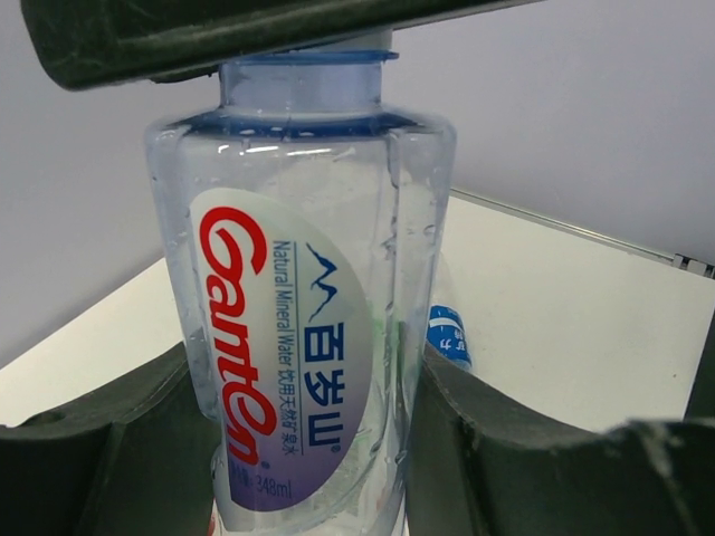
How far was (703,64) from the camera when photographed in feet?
2.00

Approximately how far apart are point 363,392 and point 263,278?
2.8 cm

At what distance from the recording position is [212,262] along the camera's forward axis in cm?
7.1

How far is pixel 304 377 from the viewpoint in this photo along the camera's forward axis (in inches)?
3.03

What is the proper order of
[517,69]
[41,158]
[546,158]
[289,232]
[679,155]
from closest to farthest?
[289,232], [41,158], [679,155], [517,69], [546,158]

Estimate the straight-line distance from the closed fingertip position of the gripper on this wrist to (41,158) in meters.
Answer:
0.56

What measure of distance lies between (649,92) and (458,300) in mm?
372

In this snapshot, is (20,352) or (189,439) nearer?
(189,439)

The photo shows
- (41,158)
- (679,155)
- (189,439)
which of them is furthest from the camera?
(679,155)

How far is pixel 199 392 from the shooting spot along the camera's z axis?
0.10 metres

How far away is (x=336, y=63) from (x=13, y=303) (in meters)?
0.68

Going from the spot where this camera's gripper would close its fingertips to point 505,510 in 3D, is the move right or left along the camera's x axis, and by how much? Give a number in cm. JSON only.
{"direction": "right", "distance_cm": 3.2}

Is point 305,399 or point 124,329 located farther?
point 124,329

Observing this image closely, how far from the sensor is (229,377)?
3.10 inches

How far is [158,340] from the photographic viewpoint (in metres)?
0.62

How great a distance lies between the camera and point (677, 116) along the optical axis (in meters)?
0.66

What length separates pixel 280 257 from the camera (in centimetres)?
6.8

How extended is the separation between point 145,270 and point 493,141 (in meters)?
0.60

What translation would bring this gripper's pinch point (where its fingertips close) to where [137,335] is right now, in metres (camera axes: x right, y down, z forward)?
(-0.282, 0.072, 0.484)

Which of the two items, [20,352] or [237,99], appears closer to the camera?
[237,99]

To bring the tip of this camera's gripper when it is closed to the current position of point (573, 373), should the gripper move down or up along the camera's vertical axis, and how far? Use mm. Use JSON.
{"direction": "down", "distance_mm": 103}

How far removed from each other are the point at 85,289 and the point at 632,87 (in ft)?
2.64

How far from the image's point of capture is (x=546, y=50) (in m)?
0.70

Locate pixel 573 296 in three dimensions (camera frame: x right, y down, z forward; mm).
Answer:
(286, 38, 657)

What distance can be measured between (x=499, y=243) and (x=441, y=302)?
15.6cm

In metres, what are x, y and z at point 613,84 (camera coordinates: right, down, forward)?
(0.348, -0.250, 0.677)

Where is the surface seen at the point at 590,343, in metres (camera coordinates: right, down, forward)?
(0.281, 0.091, 0.598)
